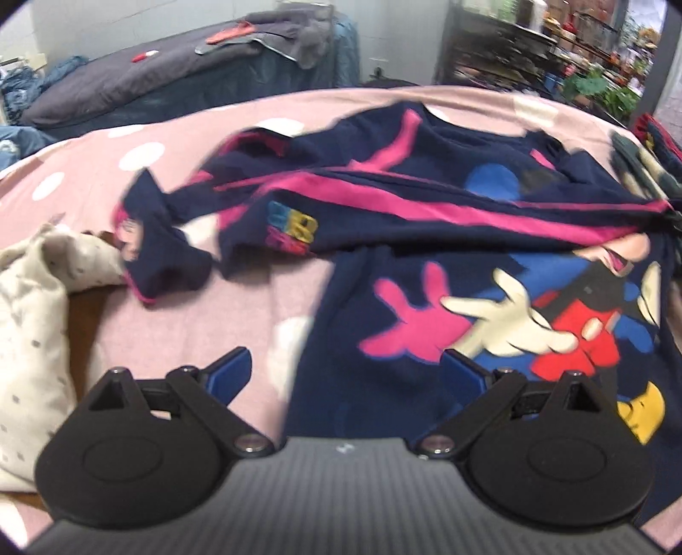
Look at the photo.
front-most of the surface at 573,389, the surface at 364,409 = The surface at 573,389.
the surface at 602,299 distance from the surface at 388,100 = 407 millimetres.
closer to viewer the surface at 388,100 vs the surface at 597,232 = The surface at 597,232.
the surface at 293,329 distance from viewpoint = 226 millimetres.
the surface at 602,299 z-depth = 209 millimetres.
